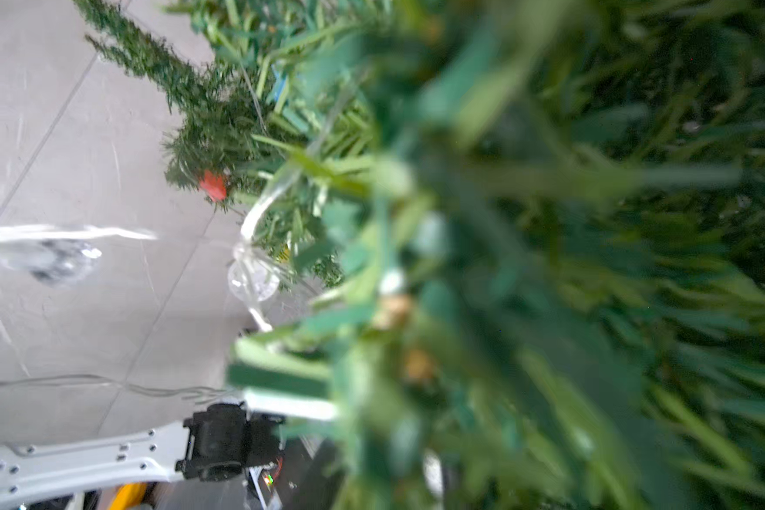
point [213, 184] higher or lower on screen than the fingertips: higher
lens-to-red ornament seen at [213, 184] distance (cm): 33.5
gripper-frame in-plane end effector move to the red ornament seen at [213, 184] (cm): left by 22.0, then up by 0.0
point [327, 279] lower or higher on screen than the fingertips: higher
